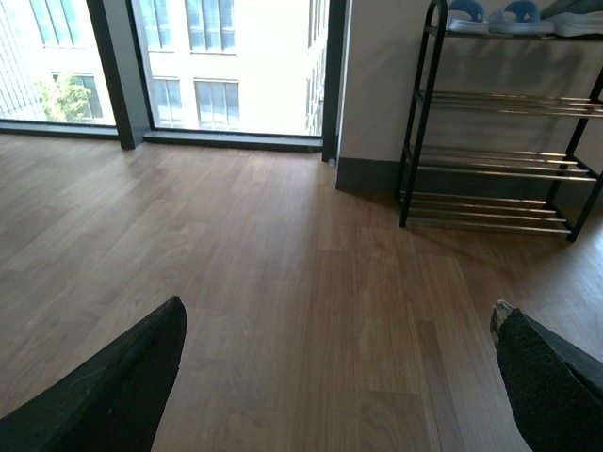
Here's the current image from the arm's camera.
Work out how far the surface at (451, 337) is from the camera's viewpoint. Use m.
Somewhere near 0.707 m.
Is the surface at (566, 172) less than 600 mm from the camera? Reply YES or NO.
NO.
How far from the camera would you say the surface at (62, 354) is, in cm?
That's 67.4 cm.
